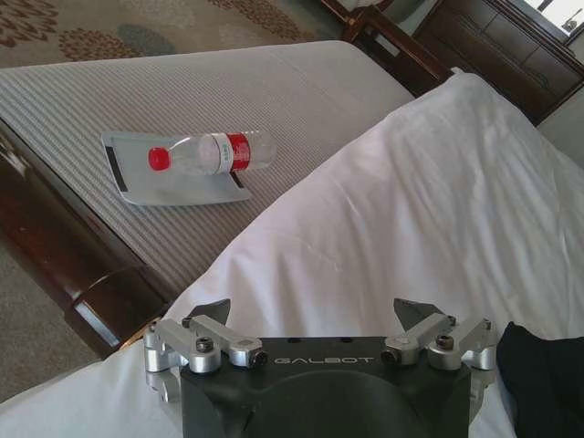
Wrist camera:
Could you estimate how far the shirt at column 547, row 373 is from the camera? Tell me briefly.
The depth of the shirt at column 547, row 373 is 349mm.
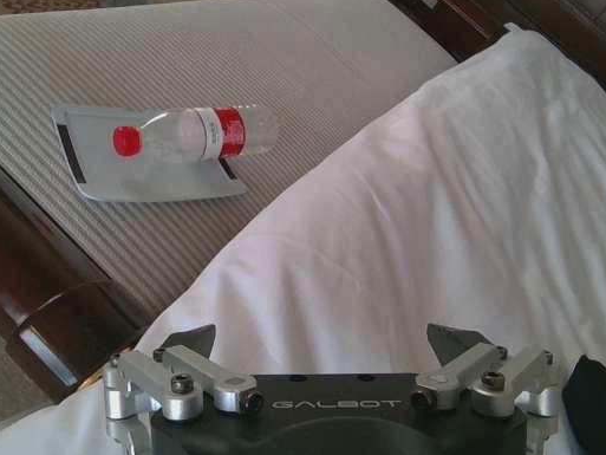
Could you estimate how far the bench at column 96, row 69 is from the camera? Tell me briefly.
The depth of the bench at column 96, row 69 is 607mm.
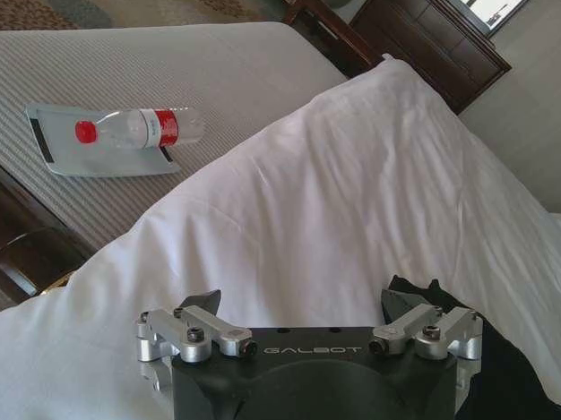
Could you estimate how far the point at column 102, row 54 is from the camera? Tell me briefly.
The depth of the point at column 102, row 54 is 720mm.
